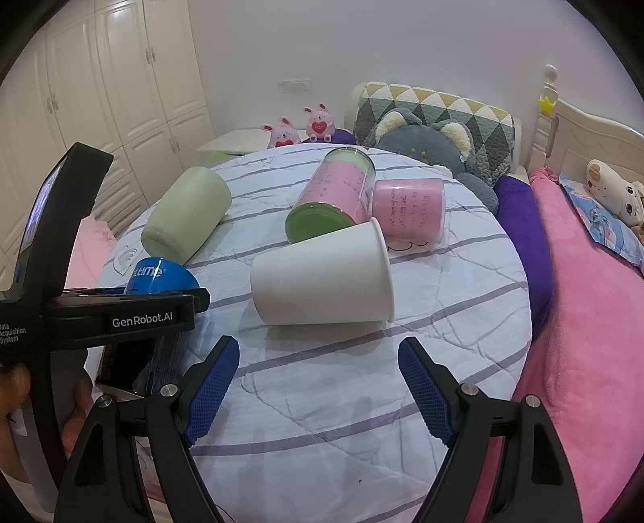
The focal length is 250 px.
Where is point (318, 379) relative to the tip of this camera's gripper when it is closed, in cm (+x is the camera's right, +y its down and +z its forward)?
(0.0, 3.1, 2.3)

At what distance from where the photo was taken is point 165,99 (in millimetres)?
1240

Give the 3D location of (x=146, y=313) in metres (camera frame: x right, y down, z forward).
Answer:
(-0.083, 0.018, 0.099)

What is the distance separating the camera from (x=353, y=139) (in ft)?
3.03

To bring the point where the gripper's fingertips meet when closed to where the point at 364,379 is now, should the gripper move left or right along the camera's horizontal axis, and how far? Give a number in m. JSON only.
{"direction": "right", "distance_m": 0.029}

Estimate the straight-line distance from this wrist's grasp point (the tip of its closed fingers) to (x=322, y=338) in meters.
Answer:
0.05

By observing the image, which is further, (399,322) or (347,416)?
(399,322)

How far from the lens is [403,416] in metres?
0.13

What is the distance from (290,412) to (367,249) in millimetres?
110

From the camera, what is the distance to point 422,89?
2.489ft

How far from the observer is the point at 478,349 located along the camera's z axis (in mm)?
152

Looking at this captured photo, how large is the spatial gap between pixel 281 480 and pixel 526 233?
2.176 feet

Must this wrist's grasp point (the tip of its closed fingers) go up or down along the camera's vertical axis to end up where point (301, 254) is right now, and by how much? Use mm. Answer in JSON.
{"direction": "up", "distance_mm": 49}

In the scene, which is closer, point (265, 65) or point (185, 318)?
point (185, 318)

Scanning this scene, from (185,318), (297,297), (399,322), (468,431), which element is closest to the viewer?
(468,431)

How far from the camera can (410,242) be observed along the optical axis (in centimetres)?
23.5

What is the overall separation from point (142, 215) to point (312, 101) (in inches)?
48.03

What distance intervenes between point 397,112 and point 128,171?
174.7 centimetres

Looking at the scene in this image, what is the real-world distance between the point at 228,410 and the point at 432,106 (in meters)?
1.07

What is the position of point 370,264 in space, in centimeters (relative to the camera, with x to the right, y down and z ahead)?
(2.9, -0.6, 13.5)

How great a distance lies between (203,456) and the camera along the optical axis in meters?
0.12

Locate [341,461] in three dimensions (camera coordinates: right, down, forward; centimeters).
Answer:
(1.4, 10.7, 11.4)

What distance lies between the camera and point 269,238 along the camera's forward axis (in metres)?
0.26

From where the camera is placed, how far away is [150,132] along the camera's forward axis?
1.29m

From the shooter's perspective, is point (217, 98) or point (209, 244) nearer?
point (209, 244)

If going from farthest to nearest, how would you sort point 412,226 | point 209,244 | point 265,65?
point 265,65
point 209,244
point 412,226

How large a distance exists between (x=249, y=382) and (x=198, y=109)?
218.7 cm
